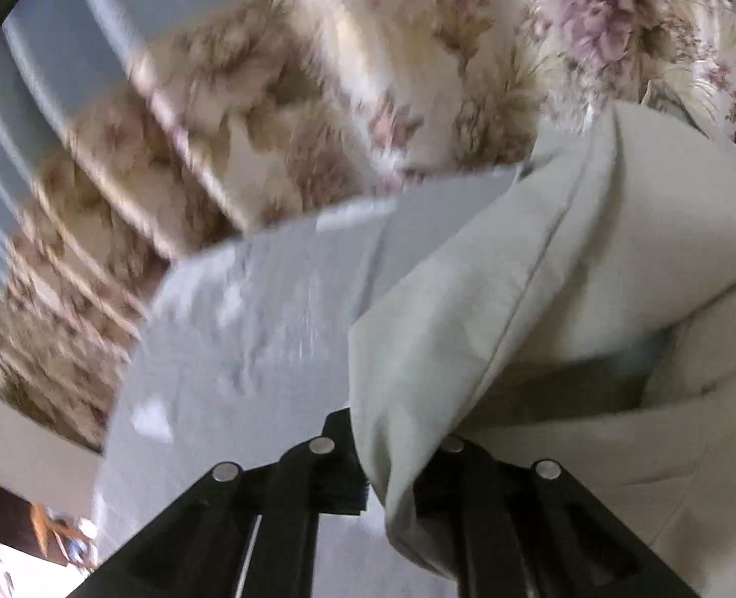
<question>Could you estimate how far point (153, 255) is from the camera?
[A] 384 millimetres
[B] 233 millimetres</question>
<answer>[A]</answer>
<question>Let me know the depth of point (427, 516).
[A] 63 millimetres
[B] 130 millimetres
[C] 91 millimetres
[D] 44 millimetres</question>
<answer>[A]</answer>
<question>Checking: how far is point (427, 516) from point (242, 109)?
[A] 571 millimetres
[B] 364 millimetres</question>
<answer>[B]</answer>
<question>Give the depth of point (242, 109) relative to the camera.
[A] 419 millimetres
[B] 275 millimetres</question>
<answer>[B]</answer>
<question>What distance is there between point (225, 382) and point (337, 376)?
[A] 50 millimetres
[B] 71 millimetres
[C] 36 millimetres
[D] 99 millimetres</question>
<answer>[D]</answer>
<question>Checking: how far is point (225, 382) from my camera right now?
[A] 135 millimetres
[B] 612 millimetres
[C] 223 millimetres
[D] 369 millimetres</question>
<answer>[C]</answer>
